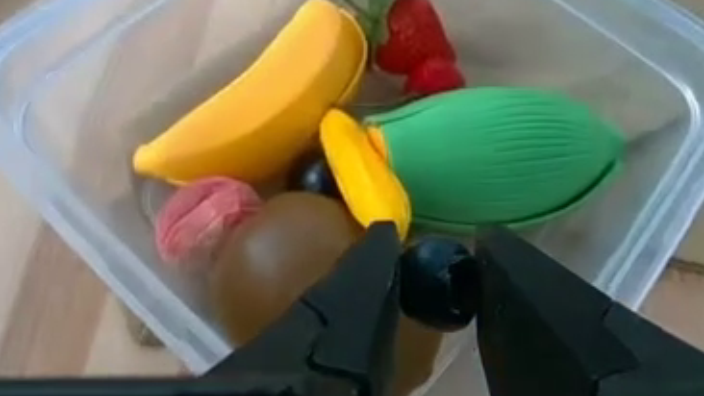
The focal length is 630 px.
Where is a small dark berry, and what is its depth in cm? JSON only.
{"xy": [437, 281], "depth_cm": 10.0}
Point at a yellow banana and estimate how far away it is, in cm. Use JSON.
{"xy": [260, 102], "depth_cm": 19.9}
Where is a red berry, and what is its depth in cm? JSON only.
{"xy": [414, 35], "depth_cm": 22.9}
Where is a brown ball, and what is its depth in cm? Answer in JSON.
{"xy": [279, 256], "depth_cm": 16.6}
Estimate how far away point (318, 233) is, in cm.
16.6
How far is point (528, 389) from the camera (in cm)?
7.5
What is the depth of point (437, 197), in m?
0.187
